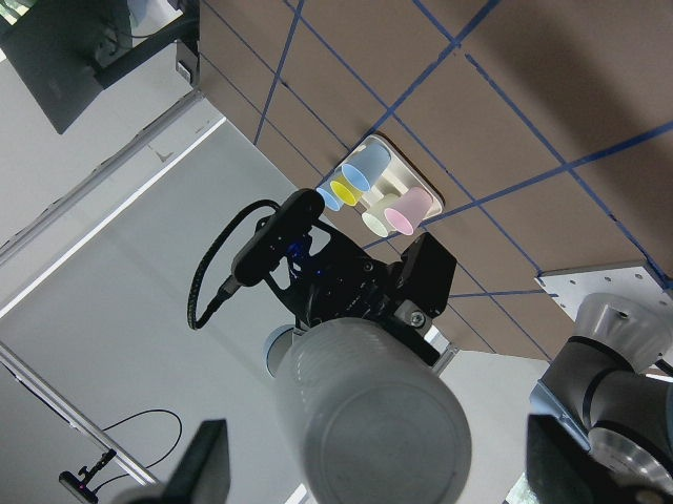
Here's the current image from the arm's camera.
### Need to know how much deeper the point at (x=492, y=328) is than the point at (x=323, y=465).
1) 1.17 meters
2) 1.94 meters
1

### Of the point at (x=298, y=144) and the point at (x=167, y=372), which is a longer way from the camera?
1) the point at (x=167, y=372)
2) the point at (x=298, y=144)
1

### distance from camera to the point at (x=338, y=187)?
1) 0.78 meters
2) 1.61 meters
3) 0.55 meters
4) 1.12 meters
4

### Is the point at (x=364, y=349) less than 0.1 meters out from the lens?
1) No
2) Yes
1

